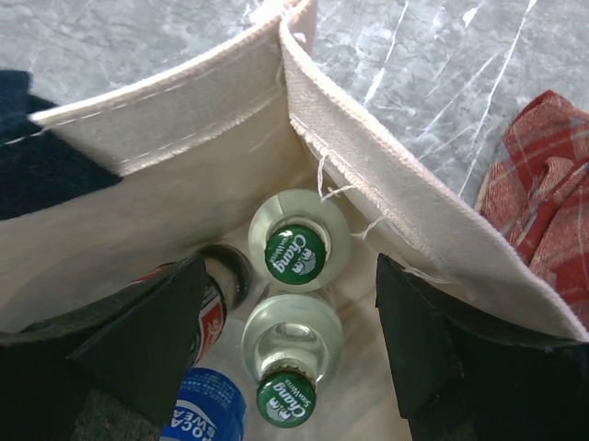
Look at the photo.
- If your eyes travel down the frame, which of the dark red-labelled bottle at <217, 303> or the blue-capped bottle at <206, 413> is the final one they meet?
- The blue-capped bottle
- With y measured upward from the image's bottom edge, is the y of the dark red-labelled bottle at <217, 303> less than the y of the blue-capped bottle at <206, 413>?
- No
